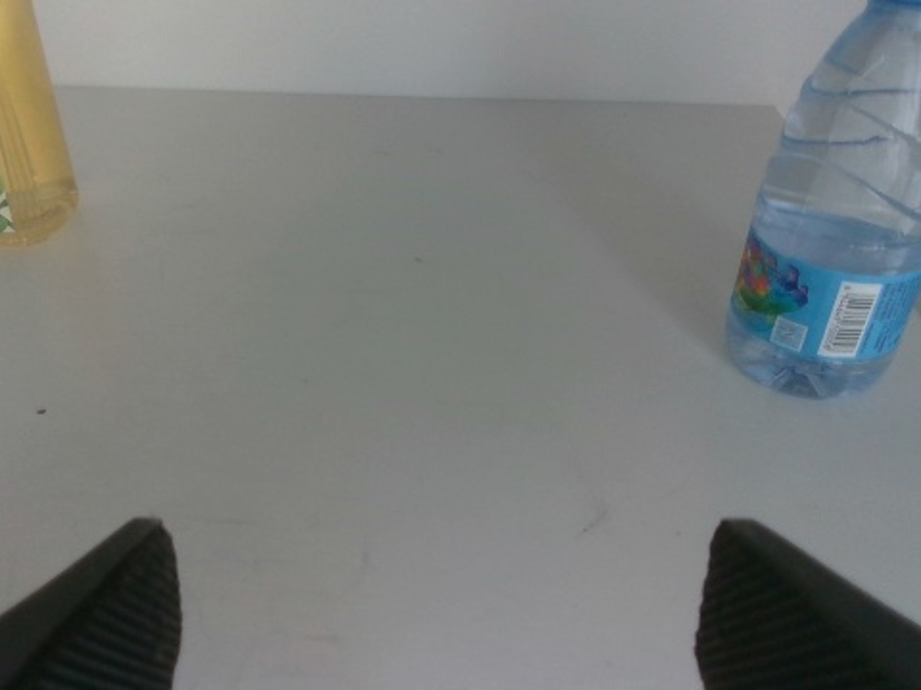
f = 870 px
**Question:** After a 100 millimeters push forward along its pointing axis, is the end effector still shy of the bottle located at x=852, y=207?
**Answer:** Yep

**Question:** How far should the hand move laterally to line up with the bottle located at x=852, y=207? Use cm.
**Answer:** It's 14.7 centimeters right.

